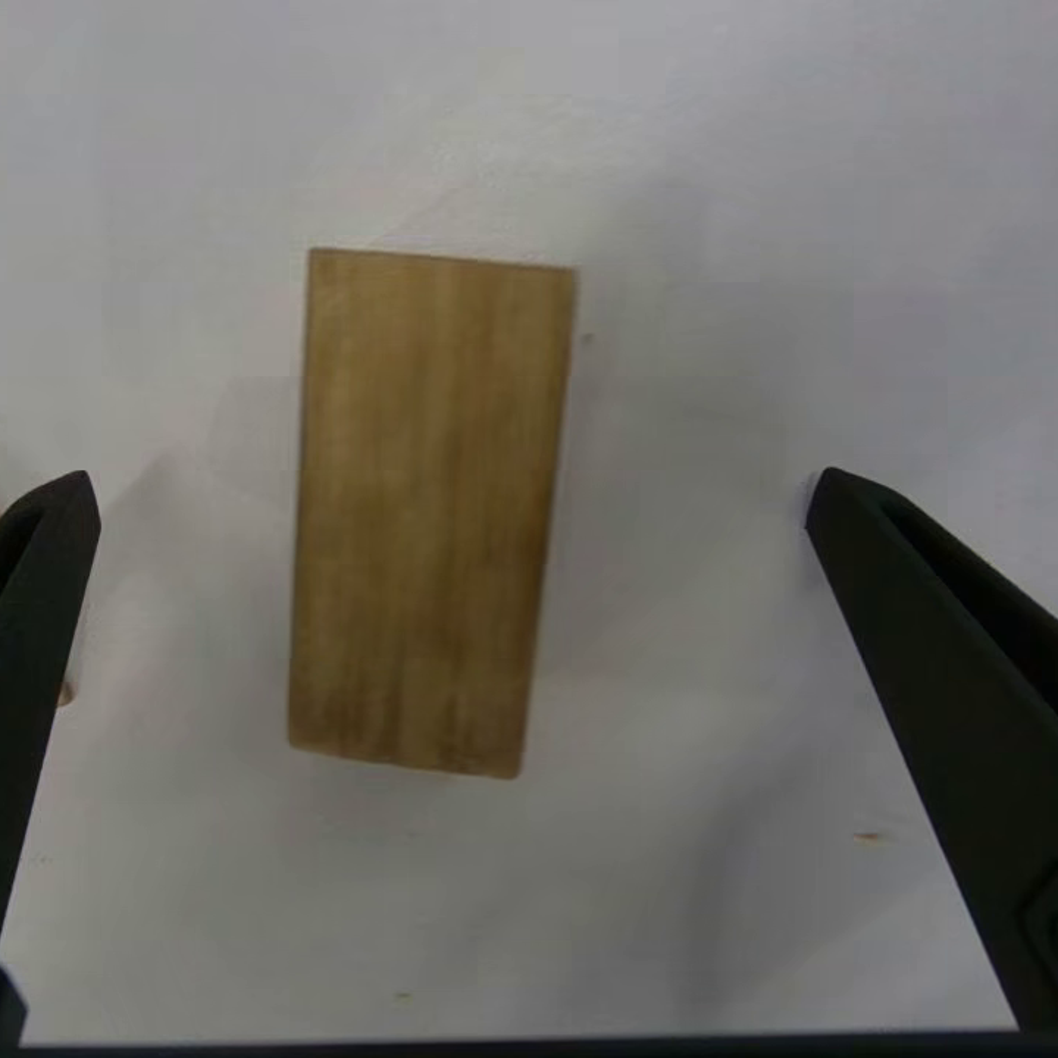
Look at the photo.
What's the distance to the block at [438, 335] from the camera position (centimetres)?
10.1
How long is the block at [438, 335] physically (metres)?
0.058
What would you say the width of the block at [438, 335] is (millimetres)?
28
